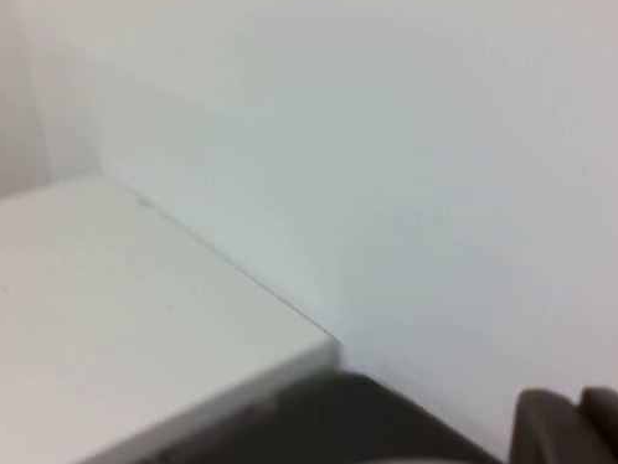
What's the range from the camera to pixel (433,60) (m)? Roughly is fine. Around 0.54 meters.
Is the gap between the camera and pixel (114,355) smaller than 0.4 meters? No.
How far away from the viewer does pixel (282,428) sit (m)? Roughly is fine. Depth: 0.65 meters.
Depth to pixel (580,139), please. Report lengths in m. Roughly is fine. 0.46 meters or so.
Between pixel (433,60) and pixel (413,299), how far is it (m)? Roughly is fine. It's about 0.21 meters.
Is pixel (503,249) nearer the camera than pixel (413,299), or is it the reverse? Pixel (503,249) is closer to the camera.
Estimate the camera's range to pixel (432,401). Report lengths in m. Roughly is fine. Somewhere near 0.67 meters.
